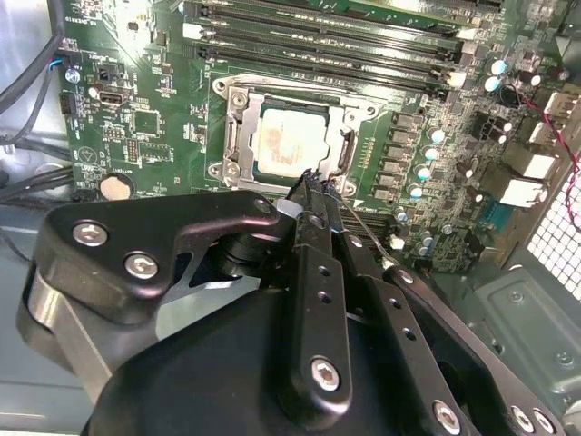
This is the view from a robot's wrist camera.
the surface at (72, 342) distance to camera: 0.067 m.
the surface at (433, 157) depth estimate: 0.233 m.
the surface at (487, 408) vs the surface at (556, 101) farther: The surface at (556, 101).
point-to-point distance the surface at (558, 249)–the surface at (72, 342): 0.246 m.
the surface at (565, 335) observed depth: 0.188 m.
